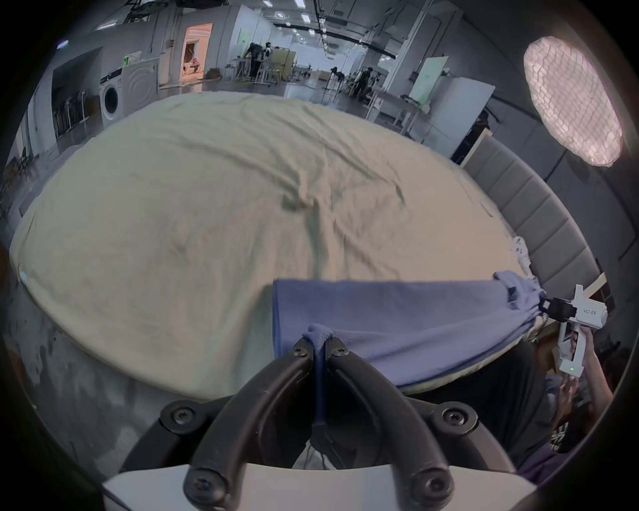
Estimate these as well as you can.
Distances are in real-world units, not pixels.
Operator: So how far is the spot at pixel [387, 155] from the spot at pixel [289, 138]?
Robot: 12.1 inches.
Operator: Please tell me the depth of the spot at pixel [222, 304] as seen from the camera.
Robot: 5.8 inches.
Operator: Work out how far the spot at pixel [448, 146] is from the camera's viewpoint.
Robot: 86.0 inches.
Operator: Of the spot at pixel [249, 229] and the spot at pixel [295, 323], which lies nearer to the camera?
Robot: The spot at pixel [295, 323].
Operator: Compare the spot at pixel [387, 155] with the spot at pixel [289, 138]: which one is closer to the camera?
Robot: The spot at pixel [289, 138].
